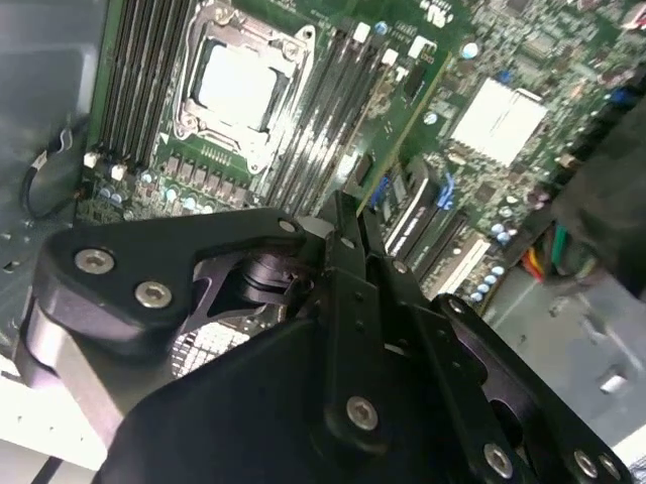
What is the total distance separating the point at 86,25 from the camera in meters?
0.238

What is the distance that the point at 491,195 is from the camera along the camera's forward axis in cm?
28.2

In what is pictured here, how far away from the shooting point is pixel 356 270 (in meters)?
0.110

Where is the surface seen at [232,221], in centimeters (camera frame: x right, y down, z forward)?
(-2.3, -0.5, 10.2)

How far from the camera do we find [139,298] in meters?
0.068

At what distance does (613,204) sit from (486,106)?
9.0 cm

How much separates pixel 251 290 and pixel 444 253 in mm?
224

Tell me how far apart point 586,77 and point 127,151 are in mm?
307

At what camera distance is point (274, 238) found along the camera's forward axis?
10.6 cm

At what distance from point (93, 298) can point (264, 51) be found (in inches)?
8.66

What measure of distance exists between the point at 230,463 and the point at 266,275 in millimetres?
60

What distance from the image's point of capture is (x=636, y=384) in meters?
0.187

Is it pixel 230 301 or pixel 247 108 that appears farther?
pixel 247 108

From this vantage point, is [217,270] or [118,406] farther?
[217,270]

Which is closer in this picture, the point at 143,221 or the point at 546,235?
the point at 143,221

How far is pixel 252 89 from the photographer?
255mm

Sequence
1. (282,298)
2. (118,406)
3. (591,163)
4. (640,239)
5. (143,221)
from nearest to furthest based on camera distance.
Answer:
(118,406), (143,221), (282,298), (640,239), (591,163)

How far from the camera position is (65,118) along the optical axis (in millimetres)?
262

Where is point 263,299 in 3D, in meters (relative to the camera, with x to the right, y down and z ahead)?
(-0.016, 0.016, 0.109)

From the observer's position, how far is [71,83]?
0.252 metres

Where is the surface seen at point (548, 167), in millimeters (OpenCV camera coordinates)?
(155, -49, 270)

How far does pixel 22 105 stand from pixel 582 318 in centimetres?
34.1

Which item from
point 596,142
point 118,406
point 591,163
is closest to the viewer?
point 118,406
